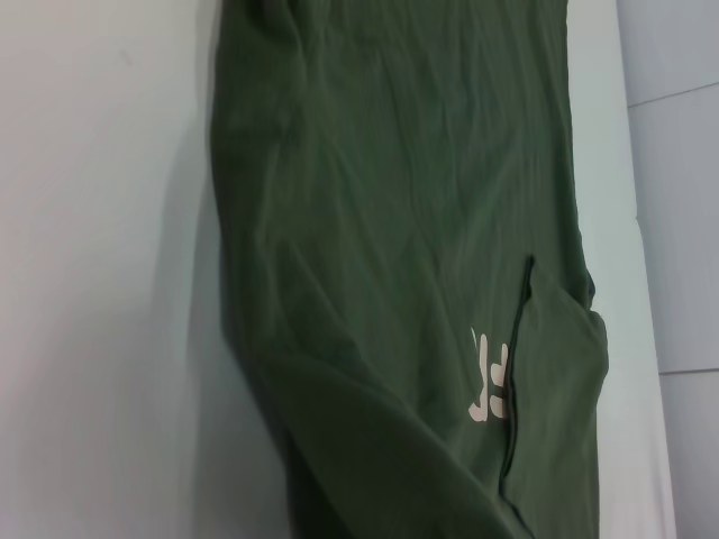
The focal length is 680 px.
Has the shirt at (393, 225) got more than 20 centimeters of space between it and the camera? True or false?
true
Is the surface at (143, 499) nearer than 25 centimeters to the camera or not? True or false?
true
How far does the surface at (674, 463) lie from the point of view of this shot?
about 85.3 centimeters
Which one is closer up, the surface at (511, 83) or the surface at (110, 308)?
the surface at (110, 308)
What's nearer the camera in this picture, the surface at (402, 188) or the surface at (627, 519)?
the surface at (402, 188)
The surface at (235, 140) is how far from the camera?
about 22.5 centimeters
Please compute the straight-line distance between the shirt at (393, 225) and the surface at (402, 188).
about 2.5 centimeters
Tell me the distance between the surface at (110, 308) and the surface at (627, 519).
about 56.5 centimeters
